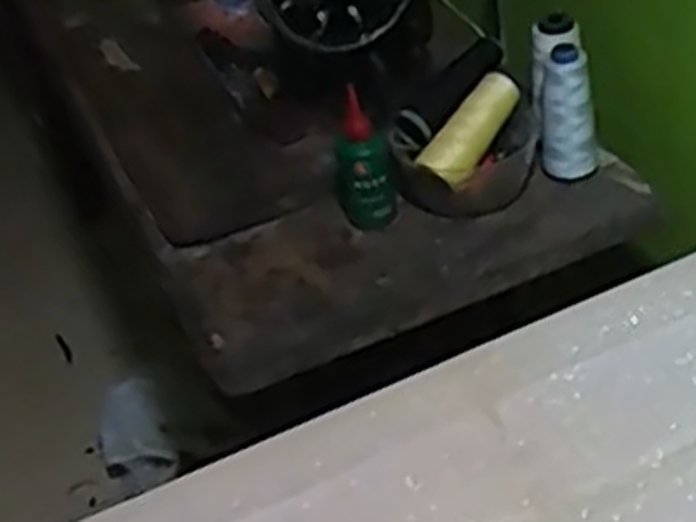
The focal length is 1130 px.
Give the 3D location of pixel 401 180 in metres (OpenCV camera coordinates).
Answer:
(0.043, -0.064, 0.909)

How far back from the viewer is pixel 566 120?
89.8 centimetres

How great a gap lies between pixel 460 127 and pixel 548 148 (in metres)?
0.076

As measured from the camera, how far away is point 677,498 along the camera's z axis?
0.659 m

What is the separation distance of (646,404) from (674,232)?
0.220 m

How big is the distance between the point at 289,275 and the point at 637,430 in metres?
0.323

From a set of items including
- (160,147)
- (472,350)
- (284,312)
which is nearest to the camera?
(472,350)

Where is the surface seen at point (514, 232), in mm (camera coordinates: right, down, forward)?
(133, -23, 900)

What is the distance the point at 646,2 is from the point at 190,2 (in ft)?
1.649

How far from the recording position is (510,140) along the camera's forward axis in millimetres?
932

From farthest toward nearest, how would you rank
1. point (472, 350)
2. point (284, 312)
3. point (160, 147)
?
1. point (160, 147)
2. point (284, 312)
3. point (472, 350)

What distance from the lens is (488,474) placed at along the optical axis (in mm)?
699

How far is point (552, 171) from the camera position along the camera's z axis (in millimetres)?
926

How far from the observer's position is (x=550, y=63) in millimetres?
873

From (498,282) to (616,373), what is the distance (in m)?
0.160

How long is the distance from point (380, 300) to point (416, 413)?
0.513 ft

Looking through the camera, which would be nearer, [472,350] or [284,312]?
[472,350]

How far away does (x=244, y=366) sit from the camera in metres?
0.847

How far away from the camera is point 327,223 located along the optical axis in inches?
36.35

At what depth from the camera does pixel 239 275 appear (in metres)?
0.929

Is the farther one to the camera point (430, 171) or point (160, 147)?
point (160, 147)

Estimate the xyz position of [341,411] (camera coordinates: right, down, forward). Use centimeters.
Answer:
(-0.3, 10.0, 75.7)
